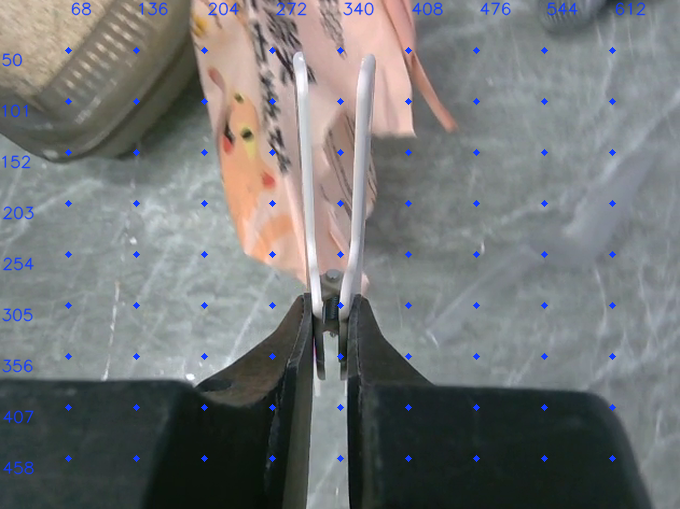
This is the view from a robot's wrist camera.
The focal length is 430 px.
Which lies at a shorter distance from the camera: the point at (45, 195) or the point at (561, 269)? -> The point at (561, 269).
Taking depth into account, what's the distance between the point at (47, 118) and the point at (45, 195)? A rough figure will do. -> About 5 inches.
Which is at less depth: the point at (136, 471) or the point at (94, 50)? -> The point at (136, 471).
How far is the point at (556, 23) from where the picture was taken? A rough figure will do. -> About 14 inches.
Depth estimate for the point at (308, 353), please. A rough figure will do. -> About 4 inches.
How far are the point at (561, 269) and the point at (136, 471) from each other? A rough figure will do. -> About 15 inches.
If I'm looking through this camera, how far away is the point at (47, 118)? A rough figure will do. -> About 14 inches.
